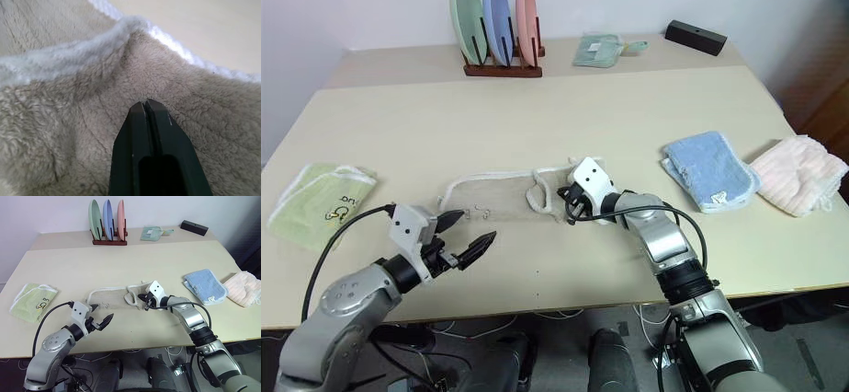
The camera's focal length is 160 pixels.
Operator: Q: distance between the cloth seen at x=61, y=102 and pixel x=86, y=10? I need it in centimetres. Roughly is fine.
Robot: About 9 cm.
Operator: Can you estimate how far pixel x=47, y=126 is from pixel x=242, y=180? I need it in centimetres. Roughly is fine.
Robot: About 9 cm.
Operator: Give me the range from the camera to the cloth seen at x=61, y=102. I need it in centimetres. Roughly is fine.
Robot: 8 cm, roughly.
